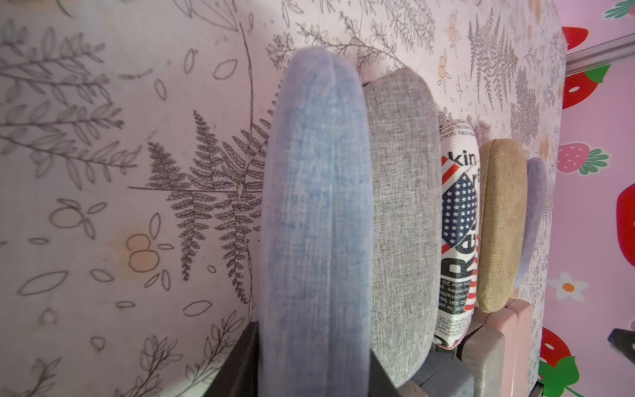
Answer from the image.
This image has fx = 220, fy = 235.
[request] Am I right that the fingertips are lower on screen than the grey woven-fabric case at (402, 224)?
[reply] yes
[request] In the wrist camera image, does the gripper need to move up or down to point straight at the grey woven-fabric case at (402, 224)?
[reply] up
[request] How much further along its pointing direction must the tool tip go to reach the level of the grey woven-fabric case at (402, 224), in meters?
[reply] 0.034
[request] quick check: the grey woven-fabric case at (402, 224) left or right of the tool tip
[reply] right
